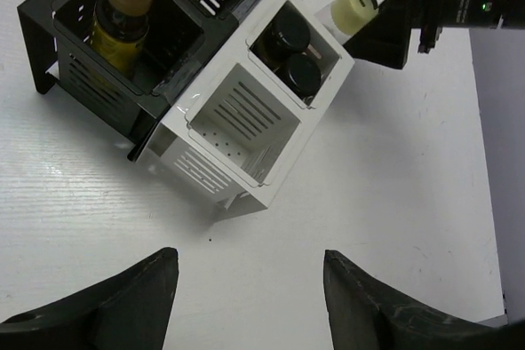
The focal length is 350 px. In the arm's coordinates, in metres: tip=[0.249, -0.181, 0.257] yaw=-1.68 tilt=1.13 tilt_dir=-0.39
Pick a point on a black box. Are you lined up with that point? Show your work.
Black box: at (91, 67)
Spot straight below the gripper: (136, 267)
Gap right in the image ≈ -0.063 m
Gap up in the image ≈ 0.132 m
Image right, in the arm's axes = (cos(yaw), sin(yaw)) = (cos(-1.68), sin(-1.68)) = (-0.109, -0.994)
Image up, in the arm's axes = (-sin(yaw), cos(yaw)) = (0.994, -0.109)
Move = gap right * image right + gap up * image up = -0.063 * (-0.109, -0.994) + 0.132 * (0.994, -0.109) = (0.138, 0.048) m
Goal = tip + move = (0.249, -0.181) + (0.138, 0.048) = (0.387, -0.133) m
Distance to move = sqrt(0.138^2 + 0.048^2) = 0.146 m
Lined up (within 0.02 m)? 0.146 >= 0.02, so no
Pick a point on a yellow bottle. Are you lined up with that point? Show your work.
Yellow bottle: at (118, 21)
Spot straight below the gripper: (136, 267)
Gap right in the image ≈ -0.050 m
Gap up in the image ≈ 0.162 m
Image right, in the arm's axes = (cos(yaw), sin(yaw)) = (cos(-1.68), sin(-1.68)) = (-0.109, -0.994)
Image up, in the arm's axes = (-sin(yaw), cos(yaw)) = (0.994, -0.109)
Move = gap right * image right + gap up * image up = -0.050 * (-0.109, -0.994) + 0.162 * (0.994, -0.109) = (0.166, 0.032) m
Goal = tip + move = (0.249, -0.181) + (0.166, 0.032) = (0.415, -0.149) m
Distance to move = sqrt(0.166^2 + 0.032^2) = 0.169 m
Lined up (within 0.02 m)? 0.169 >= 0.02, so no
